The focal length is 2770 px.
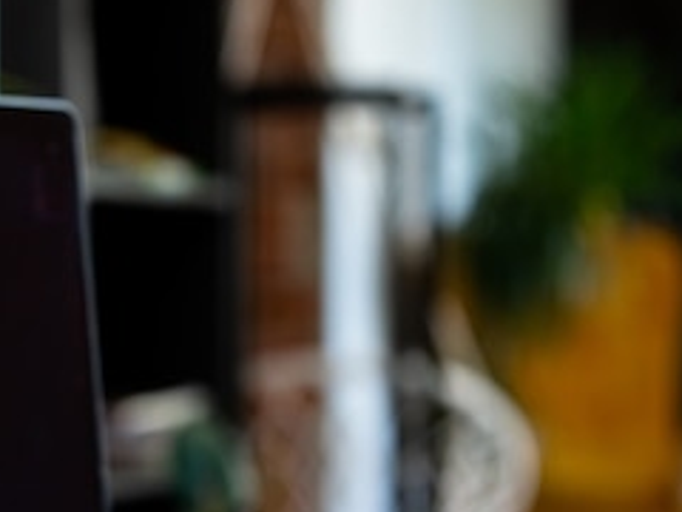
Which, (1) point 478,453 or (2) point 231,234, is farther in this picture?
(1) point 478,453

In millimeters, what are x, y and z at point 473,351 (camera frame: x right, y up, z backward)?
(300, -216, -6308)

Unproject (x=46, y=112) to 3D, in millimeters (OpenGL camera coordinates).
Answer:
(-147, 72, -1377)

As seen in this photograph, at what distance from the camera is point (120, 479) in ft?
11.6

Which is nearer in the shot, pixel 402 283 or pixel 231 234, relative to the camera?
pixel 231 234

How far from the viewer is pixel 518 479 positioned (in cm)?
516

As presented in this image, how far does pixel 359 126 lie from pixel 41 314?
474 cm

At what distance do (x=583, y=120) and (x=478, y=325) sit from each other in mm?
616

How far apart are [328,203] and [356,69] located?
14.8 inches

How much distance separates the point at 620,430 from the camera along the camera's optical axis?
21.0 ft

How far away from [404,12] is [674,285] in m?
0.90

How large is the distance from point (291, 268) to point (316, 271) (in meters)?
0.07

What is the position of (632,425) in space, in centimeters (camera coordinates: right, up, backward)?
(67, -39, -642)

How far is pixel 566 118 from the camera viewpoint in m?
6.65

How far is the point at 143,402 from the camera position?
12.4ft

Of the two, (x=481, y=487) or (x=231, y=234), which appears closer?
(x=231, y=234)

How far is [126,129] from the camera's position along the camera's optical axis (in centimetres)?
394

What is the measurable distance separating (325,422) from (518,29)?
2.29 meters

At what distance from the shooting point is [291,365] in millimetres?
5475

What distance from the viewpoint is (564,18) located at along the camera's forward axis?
301 inches

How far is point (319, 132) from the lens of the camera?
5618mm
